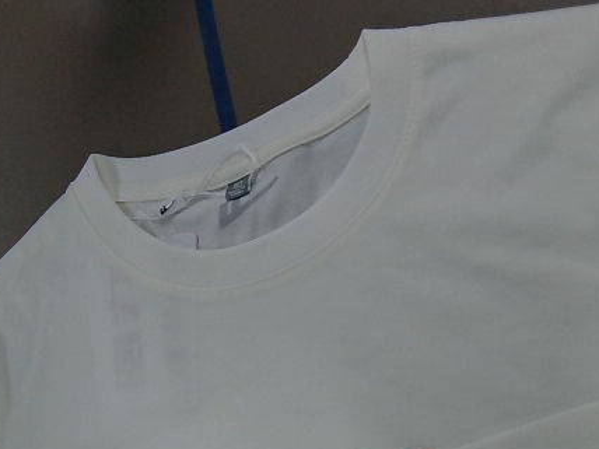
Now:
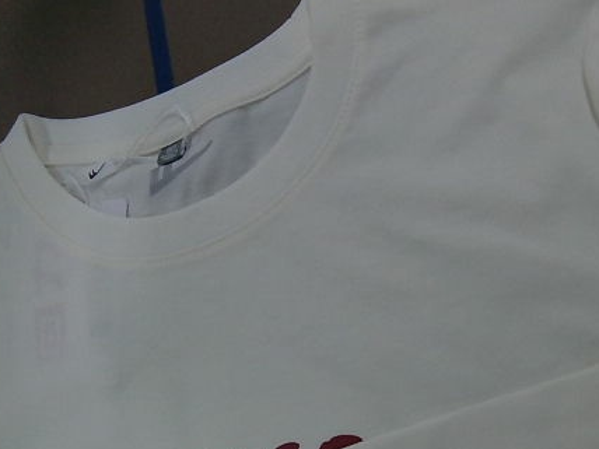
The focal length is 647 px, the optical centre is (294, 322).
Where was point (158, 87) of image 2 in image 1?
[222, 126]
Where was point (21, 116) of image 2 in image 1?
[91, 156]
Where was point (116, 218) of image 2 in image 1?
[187, 251]
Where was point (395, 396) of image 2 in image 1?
[464, 413]
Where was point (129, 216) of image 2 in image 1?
[199, 248]
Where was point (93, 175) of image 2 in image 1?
[163, 211]
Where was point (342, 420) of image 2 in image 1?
[411, 434]
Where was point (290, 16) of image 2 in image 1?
[347, 56]
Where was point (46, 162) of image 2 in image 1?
[117, 199]
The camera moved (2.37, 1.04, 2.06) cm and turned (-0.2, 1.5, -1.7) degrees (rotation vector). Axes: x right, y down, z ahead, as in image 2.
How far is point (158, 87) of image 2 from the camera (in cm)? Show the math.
Same point in image 1: (222, 126)
Lens distortion: small
Corrected for the turn = (222, 126) rotated by (0.2, -1.5, 1.7) degrees = (211, 121)
Parallax in x = 211 - 158 = 53 px
Pixels from centre = 211 - 294 = -83 px
Depth = (focal length * move right - pixels from centre * move ahead) / parallax = (647 * 2.37 - (-83) * 2.06) / 53 = (1533.39 - (-170.98)) / 53 = 1704.37 / 53 = 32.2 cm
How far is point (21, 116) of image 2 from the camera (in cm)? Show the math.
Same point in image 1: (91, 156)
Lens distortion: small
Corrected for the turn = (91, 156) rotated by (0.2, -1.5, 1.7) degrees = (77, 146)
Parallax in x = 77 - 21 = 56 px
Pixels from centre = 77 - 294 = -217 px
Depth = (focal length * move right - pixels from centre * move ahead) / parallax = (647 * 2.37 - (-217) * 2.06) / 56 = (1533.39 - (-447.02)) / 56 = 1980.41 / 56 = 35.4 cm
